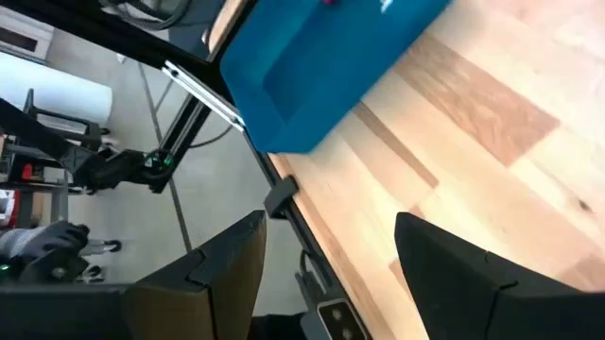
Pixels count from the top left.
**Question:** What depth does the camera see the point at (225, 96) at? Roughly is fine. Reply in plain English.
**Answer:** It's about 52 cm away.

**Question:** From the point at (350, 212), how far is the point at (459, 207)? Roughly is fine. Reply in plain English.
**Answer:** Somewhere around 11 cm.

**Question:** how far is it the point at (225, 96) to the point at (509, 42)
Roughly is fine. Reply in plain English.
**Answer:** About 40 cm apart.

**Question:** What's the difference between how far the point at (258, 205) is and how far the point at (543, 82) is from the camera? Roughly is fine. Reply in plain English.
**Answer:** Around 151 cm, I think.

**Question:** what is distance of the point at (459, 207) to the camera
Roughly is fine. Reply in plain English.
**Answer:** 25 cm or so.

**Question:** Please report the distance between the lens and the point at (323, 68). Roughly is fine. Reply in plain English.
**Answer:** Somewhere near 39 cm.

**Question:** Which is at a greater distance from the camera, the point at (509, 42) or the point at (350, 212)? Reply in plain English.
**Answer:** The point at (350, 212) lies farther out.

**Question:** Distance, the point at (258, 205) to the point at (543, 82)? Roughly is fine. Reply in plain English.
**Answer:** Best guess: 159 cm.

